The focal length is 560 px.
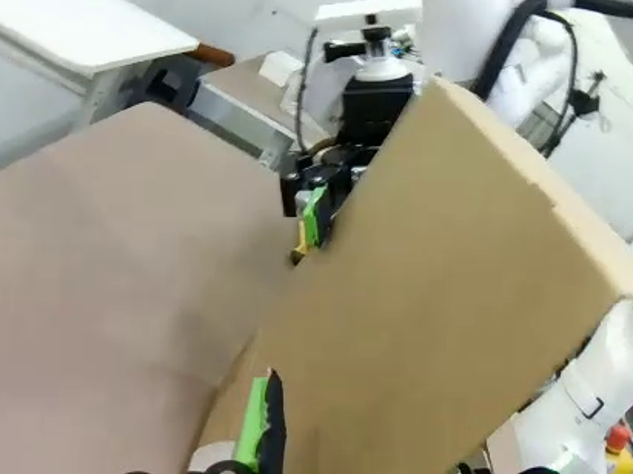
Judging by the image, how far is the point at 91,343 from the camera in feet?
1.196

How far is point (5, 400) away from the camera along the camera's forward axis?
0.941 ft

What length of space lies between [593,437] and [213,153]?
67.7 cm

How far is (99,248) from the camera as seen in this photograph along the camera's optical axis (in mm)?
453

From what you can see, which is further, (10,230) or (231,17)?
(231,17)

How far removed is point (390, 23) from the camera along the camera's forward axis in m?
0.379

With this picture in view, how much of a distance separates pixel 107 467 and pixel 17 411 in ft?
0.206

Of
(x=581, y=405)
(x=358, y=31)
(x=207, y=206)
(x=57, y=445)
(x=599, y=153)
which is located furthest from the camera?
(x=599, y=153)

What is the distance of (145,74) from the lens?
2707 millimetres

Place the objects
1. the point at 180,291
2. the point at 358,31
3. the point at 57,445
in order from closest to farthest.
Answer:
the point at 57,445 → the point at 358,31 → the point at 180,291

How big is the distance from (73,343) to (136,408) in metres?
0.064

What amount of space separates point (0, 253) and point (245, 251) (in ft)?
0.866

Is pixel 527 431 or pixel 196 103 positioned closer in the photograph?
pixel 527 431

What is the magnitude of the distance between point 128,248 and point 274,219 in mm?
235

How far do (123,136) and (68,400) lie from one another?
1.329ft

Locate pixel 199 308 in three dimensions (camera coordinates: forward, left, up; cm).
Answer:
(46.4, 9.9, -6.1)

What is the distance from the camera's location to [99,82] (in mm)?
1037

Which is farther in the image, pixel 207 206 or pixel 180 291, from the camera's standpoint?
pixel 207 206

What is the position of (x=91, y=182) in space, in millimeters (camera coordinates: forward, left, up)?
(525, 224, 55)

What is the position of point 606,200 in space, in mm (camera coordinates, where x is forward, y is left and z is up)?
(3258, -1862, 233)

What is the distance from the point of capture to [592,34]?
2823 mm

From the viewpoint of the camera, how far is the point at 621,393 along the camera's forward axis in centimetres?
66.3

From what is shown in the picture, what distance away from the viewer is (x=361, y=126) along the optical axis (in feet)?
1.280
